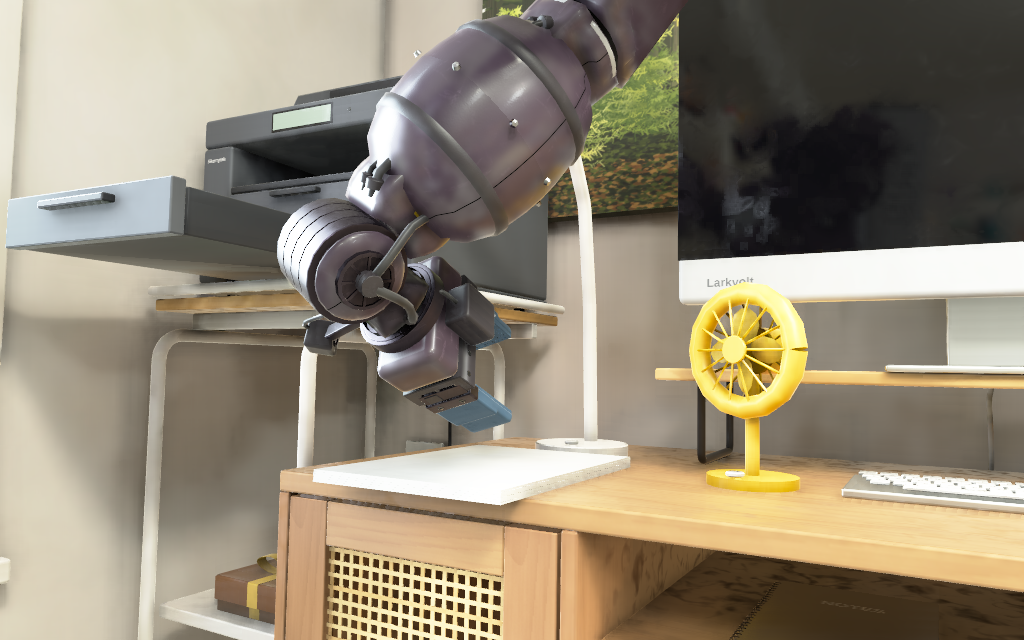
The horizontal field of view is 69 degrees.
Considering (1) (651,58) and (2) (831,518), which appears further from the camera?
(1) (651,58)

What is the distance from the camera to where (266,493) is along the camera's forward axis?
123.1 centimetres

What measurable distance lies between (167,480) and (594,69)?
0.881 m

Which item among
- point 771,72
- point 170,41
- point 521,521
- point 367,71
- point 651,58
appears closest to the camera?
point 521,521

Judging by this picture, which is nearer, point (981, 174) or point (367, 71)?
point (981, 174)

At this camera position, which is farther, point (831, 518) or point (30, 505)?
point (30, 505)

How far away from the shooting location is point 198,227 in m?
0.693

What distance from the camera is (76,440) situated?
0.963 metres

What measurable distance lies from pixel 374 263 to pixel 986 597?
2.470 feet

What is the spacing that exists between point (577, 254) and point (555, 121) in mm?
791

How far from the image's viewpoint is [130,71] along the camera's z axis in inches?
40.74

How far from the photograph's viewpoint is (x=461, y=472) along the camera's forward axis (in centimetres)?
71.7

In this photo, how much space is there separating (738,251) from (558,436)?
522 mm

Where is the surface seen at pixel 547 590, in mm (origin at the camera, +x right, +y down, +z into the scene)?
(30, 227, 629)

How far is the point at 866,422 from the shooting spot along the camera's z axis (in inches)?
40.65

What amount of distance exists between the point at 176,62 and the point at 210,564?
2.461 ft

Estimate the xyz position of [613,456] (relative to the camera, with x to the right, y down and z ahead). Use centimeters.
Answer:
(11.8, 15.9, 87.3)

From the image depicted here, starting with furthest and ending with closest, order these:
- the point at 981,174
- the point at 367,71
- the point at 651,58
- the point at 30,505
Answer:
the point at 367,71
the point at 651,58
the point at 30,505
the point at 981,174

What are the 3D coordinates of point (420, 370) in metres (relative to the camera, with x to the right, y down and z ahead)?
(-0.065, 0.036, 0.529)

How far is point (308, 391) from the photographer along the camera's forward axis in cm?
86.9

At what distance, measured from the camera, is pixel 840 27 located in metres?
0.819

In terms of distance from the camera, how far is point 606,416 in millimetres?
1223

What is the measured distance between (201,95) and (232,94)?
0.196 feet
